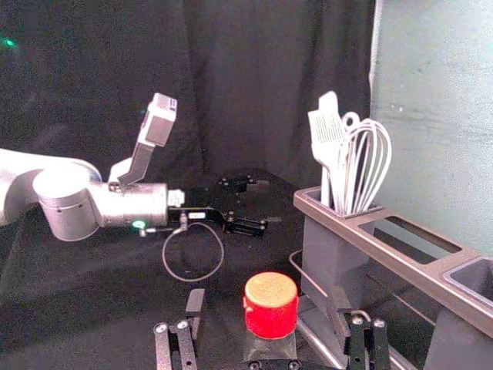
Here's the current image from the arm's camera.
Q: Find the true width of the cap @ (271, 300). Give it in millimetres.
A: 29 mm
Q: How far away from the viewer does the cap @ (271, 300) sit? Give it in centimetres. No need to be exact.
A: 16 cm
